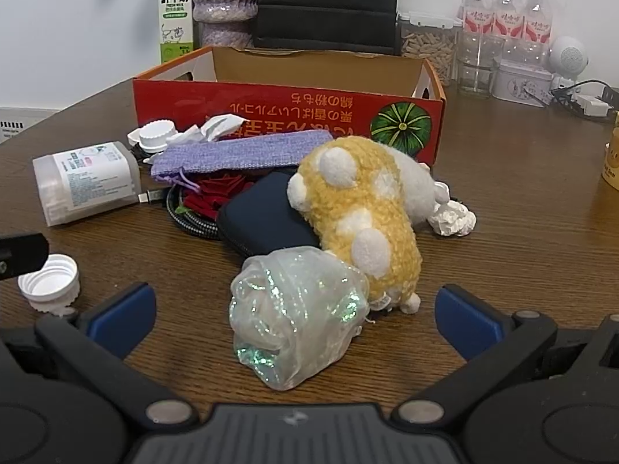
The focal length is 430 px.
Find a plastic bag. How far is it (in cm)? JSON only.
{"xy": [297, 308], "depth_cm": 17.3}
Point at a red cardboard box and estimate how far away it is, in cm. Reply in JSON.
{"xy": [390, 100], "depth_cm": 39.6}
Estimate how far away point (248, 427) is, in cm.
5.3
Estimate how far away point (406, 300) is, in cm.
22.6
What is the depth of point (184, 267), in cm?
27.2
